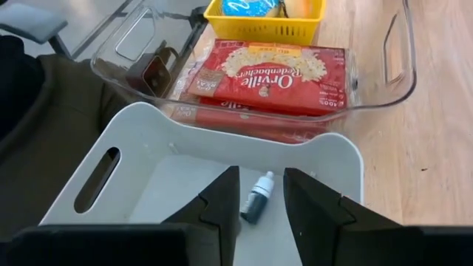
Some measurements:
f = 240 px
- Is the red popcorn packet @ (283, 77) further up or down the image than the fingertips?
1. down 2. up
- 2
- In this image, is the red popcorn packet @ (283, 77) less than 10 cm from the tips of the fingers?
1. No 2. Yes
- 1
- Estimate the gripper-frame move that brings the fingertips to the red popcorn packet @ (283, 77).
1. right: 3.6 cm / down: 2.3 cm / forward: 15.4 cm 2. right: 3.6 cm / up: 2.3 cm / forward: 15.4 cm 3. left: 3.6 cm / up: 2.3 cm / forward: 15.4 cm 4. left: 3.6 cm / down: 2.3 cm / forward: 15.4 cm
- 2
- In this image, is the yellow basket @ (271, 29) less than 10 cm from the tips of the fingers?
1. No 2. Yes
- 1
